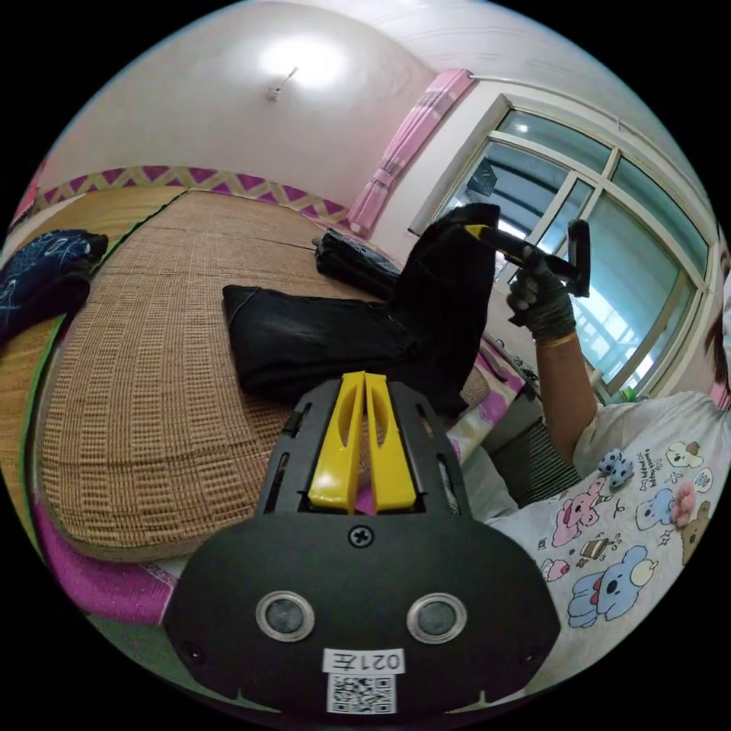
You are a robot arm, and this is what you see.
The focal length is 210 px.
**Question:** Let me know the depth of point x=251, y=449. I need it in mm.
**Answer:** 163

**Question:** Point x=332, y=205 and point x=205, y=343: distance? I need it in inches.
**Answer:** 72.4

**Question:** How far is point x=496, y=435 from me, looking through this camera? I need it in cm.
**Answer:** 101.1

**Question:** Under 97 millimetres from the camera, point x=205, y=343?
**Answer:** No.

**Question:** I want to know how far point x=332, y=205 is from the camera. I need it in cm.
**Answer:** 146.5

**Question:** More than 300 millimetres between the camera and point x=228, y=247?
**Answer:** Yes.

